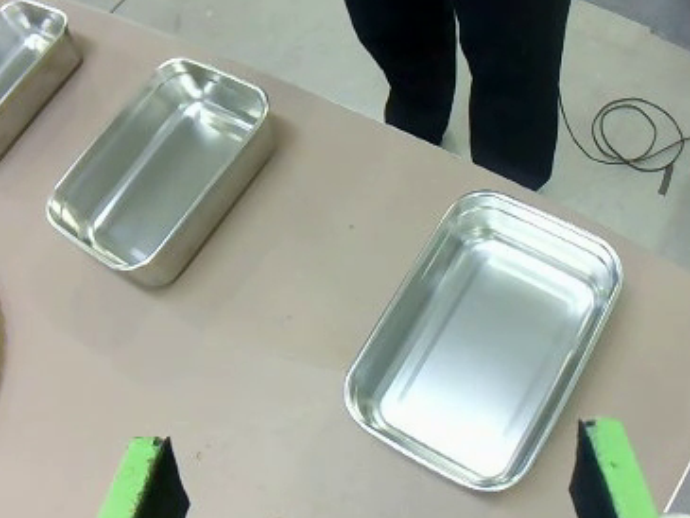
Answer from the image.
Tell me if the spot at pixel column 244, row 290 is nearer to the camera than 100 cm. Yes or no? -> yes
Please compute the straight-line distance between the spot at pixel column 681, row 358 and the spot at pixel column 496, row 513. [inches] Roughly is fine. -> I'd say 7 in.
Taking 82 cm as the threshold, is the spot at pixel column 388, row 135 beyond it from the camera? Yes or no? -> no
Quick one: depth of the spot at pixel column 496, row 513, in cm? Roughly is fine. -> Somewhere near 42 cm.
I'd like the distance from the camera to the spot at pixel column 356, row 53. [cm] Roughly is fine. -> The spot at pixel column 356, row 53 sits about 179 cm away.
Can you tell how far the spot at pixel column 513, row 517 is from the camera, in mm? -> Roughly 414 mm.
